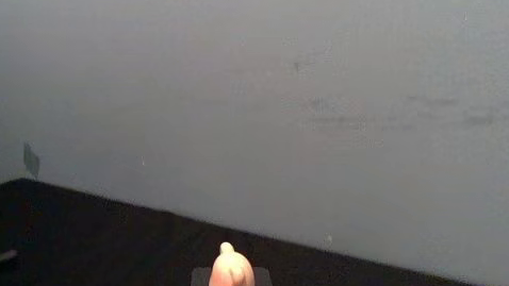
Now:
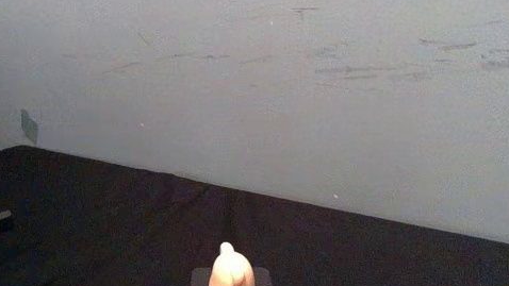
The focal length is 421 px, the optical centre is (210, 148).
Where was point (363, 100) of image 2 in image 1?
[355, 148]
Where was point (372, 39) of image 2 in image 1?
[363, 93]
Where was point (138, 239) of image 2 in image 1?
[138, 278]
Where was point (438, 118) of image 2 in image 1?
[425, 168]
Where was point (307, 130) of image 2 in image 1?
[302, 174]
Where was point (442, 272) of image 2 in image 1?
out of view
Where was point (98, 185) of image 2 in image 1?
[98, 221]
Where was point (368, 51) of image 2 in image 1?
[360, 104]
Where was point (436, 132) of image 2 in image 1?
[424, 180]
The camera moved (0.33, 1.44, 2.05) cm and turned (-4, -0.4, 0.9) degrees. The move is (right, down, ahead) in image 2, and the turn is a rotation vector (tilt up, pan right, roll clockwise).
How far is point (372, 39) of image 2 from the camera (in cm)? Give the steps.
In image 1: (363, 93)
Lens distortion: small
Without the rotation = (363, 93) rotated by (4, 0.4, -0.9) degrees = (367, 60)
Disparity in y = 60 − 39 = 21 px
Pixels from centre = 60 − 148 = -88 px
Depth = (focal length × move down − pixels from centre × move ahead) ÷ disparity = (421 × 1.44 − (-88) × 2.05) ÷ 21 = (606.24 − (-180.4)) ÷ 21 = 786.64 ÷ 21 = 37.5 cm
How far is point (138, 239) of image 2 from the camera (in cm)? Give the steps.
In image 1: (138, 278)
Lens distortion: small
Without the rotation = (138, 278) rotated by (4, 0.4, -0.9) degrees = (144, 247)
Disparity in y = 247 − 239 = 8 px, too small to triangulate
Depth ≈ 49.0 cm
